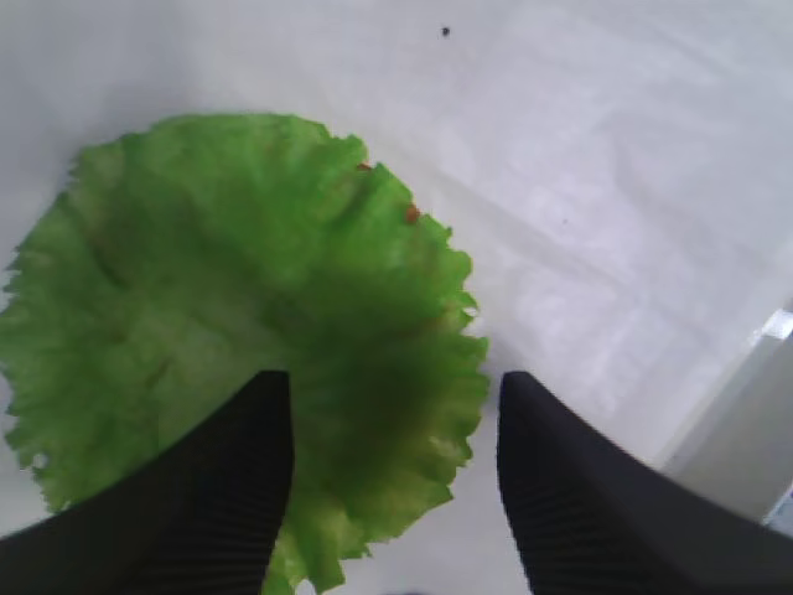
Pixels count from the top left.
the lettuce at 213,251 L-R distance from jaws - 1.7 in left
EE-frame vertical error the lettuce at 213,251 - 0.8 in up
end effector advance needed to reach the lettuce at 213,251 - 1.3 in
